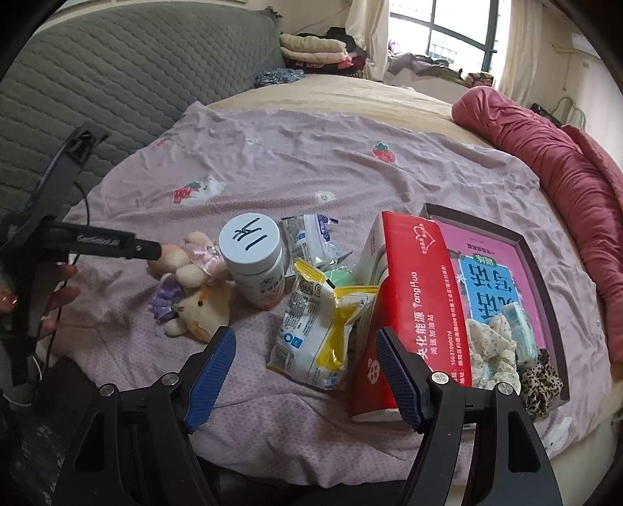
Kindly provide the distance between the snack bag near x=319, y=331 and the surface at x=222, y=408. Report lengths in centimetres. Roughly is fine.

12

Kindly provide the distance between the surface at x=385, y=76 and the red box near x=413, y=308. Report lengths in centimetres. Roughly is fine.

292

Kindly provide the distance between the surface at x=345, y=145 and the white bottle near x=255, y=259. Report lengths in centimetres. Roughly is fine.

43

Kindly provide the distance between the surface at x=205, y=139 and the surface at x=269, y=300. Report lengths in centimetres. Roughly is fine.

50

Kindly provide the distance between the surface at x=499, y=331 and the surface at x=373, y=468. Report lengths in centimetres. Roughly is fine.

17

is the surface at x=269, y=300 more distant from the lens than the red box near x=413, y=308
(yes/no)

Yes

